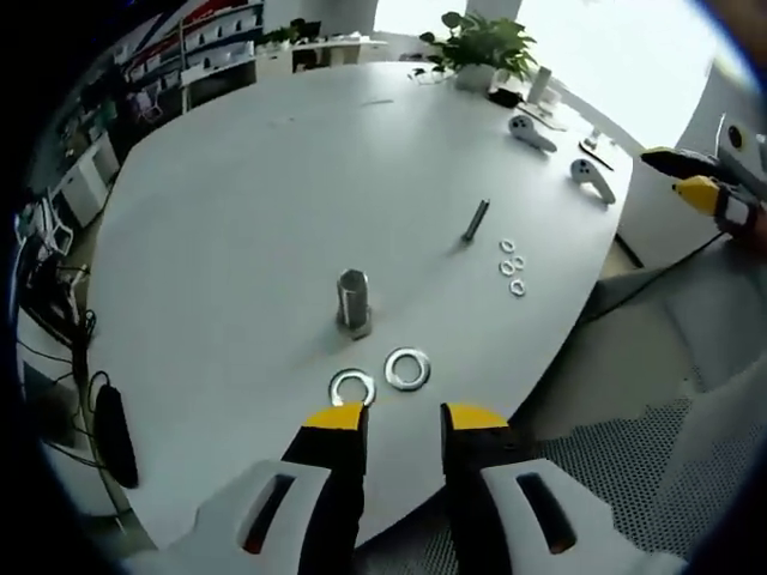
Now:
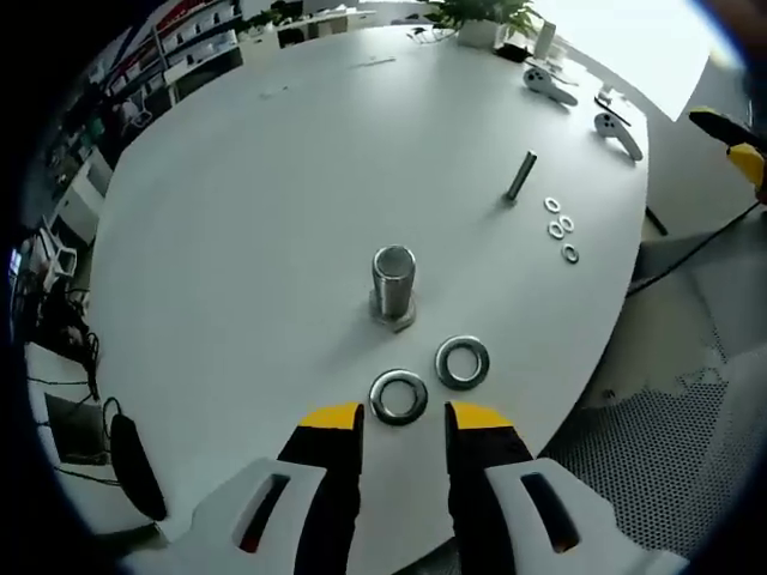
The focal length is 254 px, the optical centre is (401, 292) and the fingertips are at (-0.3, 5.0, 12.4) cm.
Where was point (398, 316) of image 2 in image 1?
[356, 326]
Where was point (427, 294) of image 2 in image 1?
[385, 311]
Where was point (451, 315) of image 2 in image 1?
[402, 331]
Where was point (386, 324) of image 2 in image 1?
[347, 332]
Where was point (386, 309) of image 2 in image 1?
[348, 320]
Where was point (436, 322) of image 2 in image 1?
[390, 335]
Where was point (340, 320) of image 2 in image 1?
[311, 327]
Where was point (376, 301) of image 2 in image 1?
[341, 312]
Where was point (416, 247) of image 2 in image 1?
[378, 272]
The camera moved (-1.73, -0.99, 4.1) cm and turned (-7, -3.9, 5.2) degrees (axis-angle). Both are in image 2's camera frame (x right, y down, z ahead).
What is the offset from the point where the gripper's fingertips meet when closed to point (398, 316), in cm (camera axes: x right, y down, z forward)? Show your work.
Match in image 1: (356, 326)
Lens distortion: small
Without the rotation = (356, 326) rotated by (7, 3.9, -5.2) degrees = (376, 298)
Shift in x = 376 - 398 = -22 px
Pixels from centre = 376 - 401 = -25 px
Depth = (focal length × move right - pixels from centre × move ahead) / shift = (254 × (-1.73) - (-25) × 4.1) / (-22) = (-439.42 - (-102.5)) / (-22) = -336.92 / (-22) = 15.3 cm
Right of the camera = (x - centre x) × depth / focal length = (398 - 401) × 15.3 / 254 = -0.2 cm
Down from the camera = (y - centre y) × depth / focal length = (316 - 292) × 15.3 / 254 = 1.4 cm
From the fingertips = (right, down, depth) - fingertips = (-0.2, 1.4, 15.3) - (-0.3, 5.0, 12.4) = (0.1, -3.6, 2.9) cm
Between the fingers? no
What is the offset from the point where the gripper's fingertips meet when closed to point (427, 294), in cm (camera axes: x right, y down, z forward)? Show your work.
Match in image 1: (385, 311)
Lens distortion: small
Without the rotation = (385, 311) rotated by (7, 3.9, -5.2) degrees = (403, 281)
Shift in x = 403 - 427 = -24 px
Pixels from centre = 403 - 401 = 2 px
Depth = (focal length × move right - pixels from centre × move ahead) / shift = (254 × (-1.73) - 2 × 4.1) / (-24) = (-439.42 - 8.2) / (-24) = -447.62 / (-24) = 18.7 cm
Right of the camera = (x - centre x) × depth / focal length = (427 - 401) × 18.7 / 254 = 1.9 cm
Down from the camera = (y - centre y) × depth / focal length = (294 - 292) × 18.7 / 254 = 0.1 cm
From the fingertips = (right, down, depth) - fingertips = (1.9, 0.1, 18.7) - (-0.3, 5.0, 12.4) = (2.2, -4.9, 6.3) cm
Between the fingers? no
